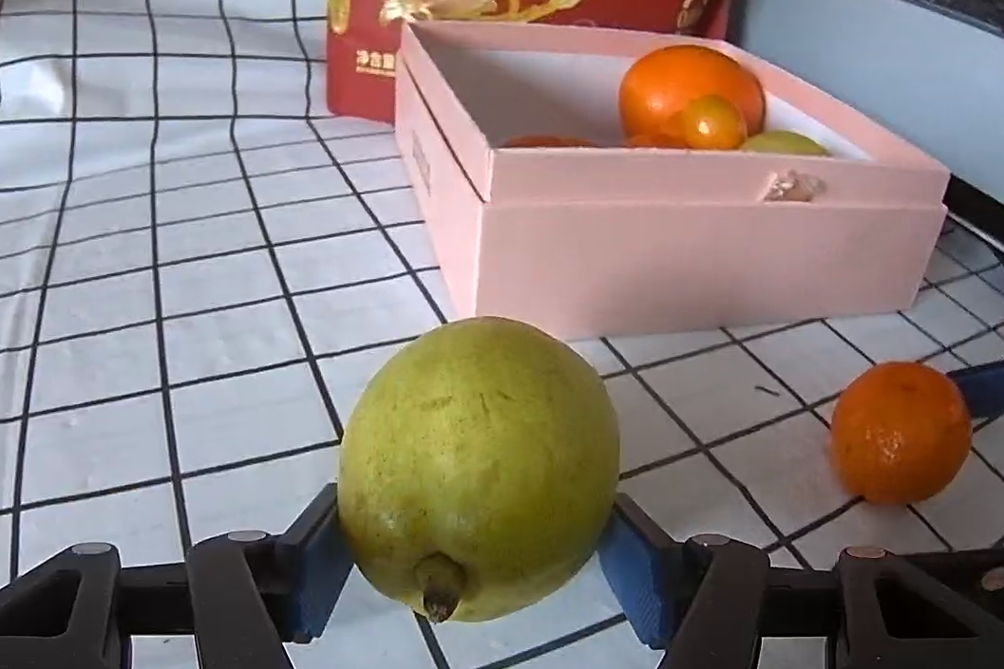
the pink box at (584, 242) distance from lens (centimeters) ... 21.2
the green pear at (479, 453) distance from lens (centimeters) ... 11.2
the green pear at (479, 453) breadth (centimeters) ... 4.8
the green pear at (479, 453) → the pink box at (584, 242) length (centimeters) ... 11.5
